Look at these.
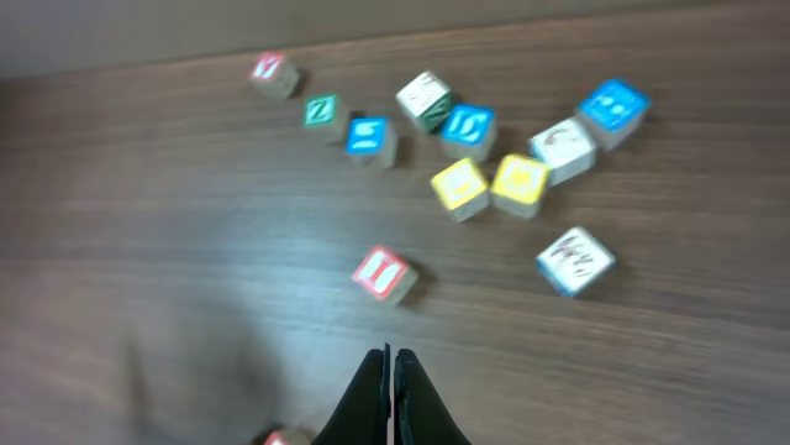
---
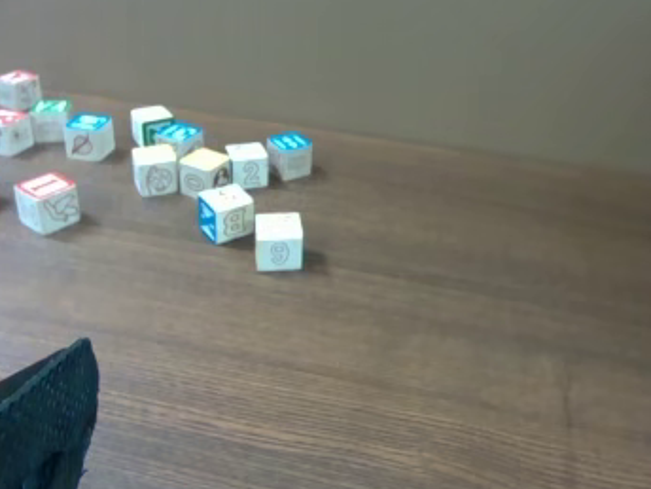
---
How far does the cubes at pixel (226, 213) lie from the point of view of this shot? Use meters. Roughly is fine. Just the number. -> 0.43
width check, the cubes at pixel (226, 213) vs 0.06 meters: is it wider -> No
